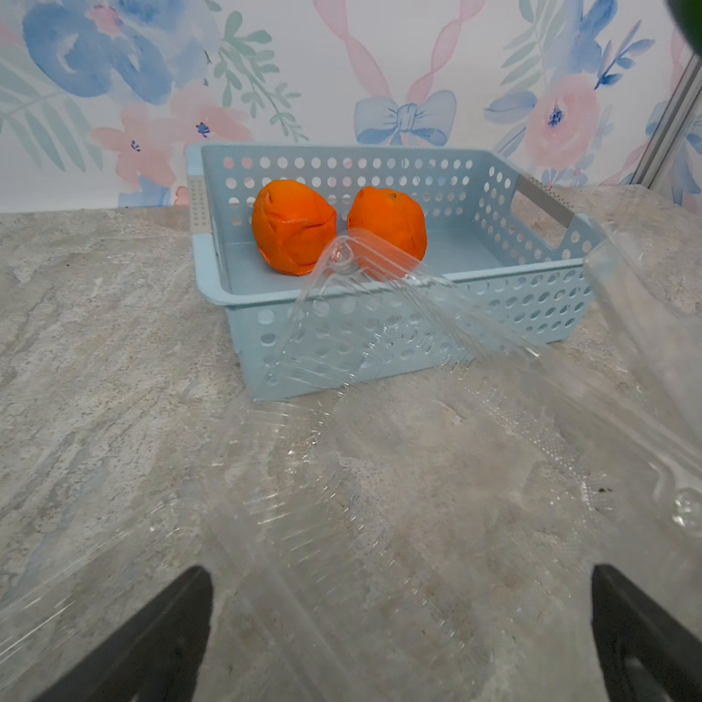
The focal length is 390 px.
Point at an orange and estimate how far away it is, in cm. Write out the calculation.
Location: (292, 217)
Opposite edges: (265, 259), (314, 191)
Size in pixels = sqrt((314 - 265)^2 + (259 - 191)^2) = 84 px
Actual size ≈ 6.8 cm
Depth = focal length * actual size / size in pixels = 390 * 6.8 / 84 = 31.6 cm
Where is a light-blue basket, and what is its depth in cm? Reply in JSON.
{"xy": [522, 279], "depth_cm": 26.5}
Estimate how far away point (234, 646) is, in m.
0.17
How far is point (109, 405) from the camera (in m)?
0.24
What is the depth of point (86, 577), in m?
0.18
